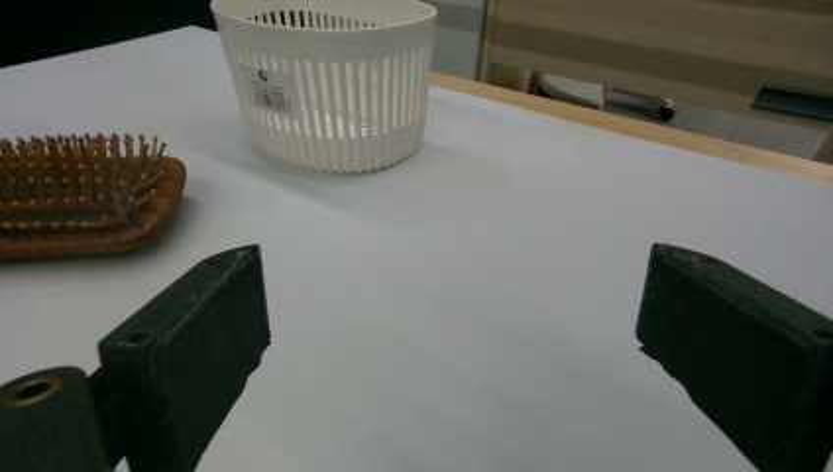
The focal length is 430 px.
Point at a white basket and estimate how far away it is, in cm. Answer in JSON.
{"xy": [329, 58], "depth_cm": 25.4}
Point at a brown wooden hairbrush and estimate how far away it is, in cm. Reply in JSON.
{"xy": [91, 187], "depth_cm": 23.8}
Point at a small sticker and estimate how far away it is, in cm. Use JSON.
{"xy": [274, 95], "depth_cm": 27.8}
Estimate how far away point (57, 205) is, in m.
0.231
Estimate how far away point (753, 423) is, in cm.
7.0
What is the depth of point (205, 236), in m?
0.255
